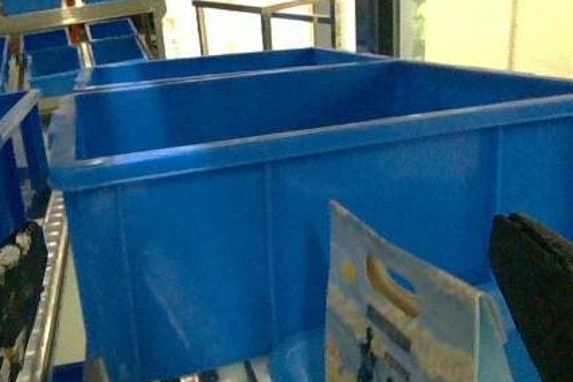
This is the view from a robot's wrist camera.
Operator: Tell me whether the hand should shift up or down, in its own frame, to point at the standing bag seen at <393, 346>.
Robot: It's down in the gripper's frame.
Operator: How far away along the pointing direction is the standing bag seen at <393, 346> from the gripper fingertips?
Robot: About 94 mm along the axis.
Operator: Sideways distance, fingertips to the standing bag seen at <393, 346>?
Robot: My estimate is 74 mm right.
